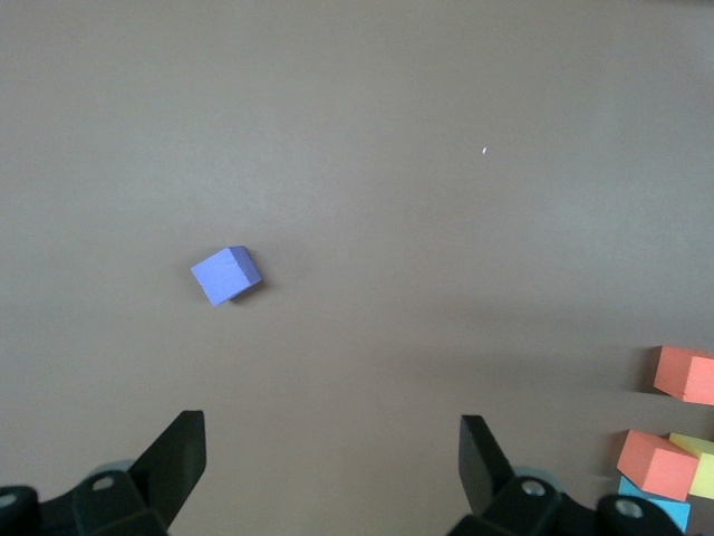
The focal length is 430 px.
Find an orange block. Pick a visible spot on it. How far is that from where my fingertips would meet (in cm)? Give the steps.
Where the fingertips would meet: at (333, 436), depth ≈ 16.4 cm
Orange block: at (663, 469), depth ≈ 57.1 cm
Forward = object depth - fingertip depth = 57.1 - 16.4 = 40.7 cm
Right of the fingertips ≈ 41.4 cm
Down from the fingertips ≈ 20.0 cm
Distance = sqrt(forward^2 + right^2 + down^2) = sqrt(40.7^2 + 41.4^2 + 20.0^2) = 61.4 cm
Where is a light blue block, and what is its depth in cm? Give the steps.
Location: (227, 274)
Edge pixels: (203, 287), (252, 259)
Apparent size = sqrt((252 - 203)^2 + (287 - 259)^2) = 56 px
Physical size ≈ 7.6 cm
Depth = focal length * physical size / apparent size = 430 * 7.6 / 56 = 58.4 cm
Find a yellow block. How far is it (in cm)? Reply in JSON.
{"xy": [697, 447], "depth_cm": 59.4}
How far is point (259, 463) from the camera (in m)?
0.65
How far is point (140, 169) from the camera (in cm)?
62.1
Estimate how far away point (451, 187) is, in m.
0.61
